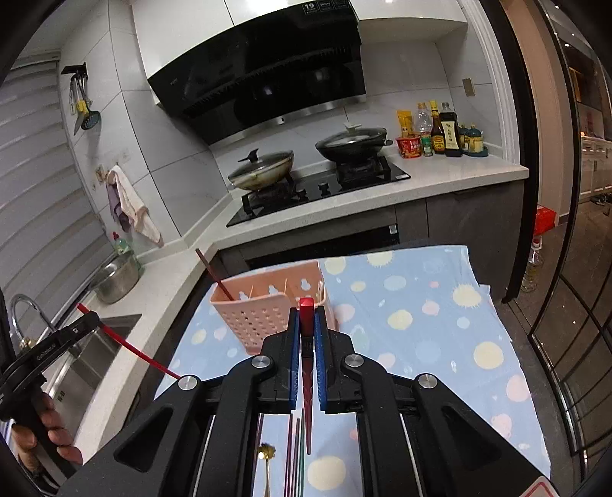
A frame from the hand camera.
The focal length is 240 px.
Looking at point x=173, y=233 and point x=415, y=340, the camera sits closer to point x=415, y=340.
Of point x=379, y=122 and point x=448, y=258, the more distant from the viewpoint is point x=379, y=122.
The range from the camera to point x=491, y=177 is 25 inches.
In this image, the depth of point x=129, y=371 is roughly 15 inches.
